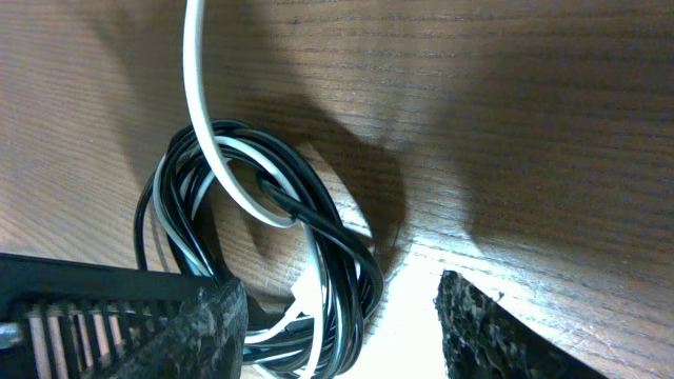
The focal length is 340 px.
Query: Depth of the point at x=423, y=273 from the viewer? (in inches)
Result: 4.8 in.
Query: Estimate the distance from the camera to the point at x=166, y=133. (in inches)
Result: 6.7 in.
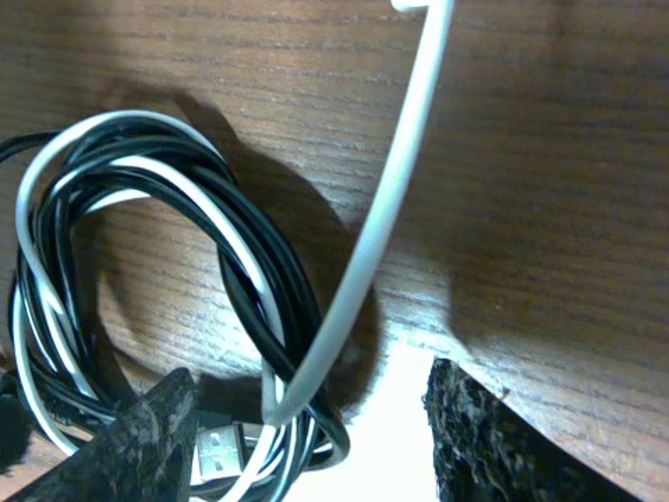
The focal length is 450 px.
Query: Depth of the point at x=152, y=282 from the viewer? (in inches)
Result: 5.3 in.
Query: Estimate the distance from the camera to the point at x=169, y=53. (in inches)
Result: 4.7 in.
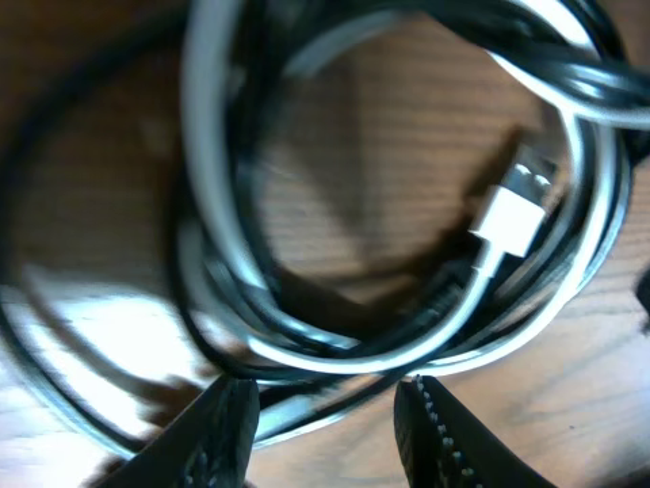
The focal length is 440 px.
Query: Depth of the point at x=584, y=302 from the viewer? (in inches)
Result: 6.9 in.
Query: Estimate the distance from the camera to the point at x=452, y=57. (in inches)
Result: 3.8 in.
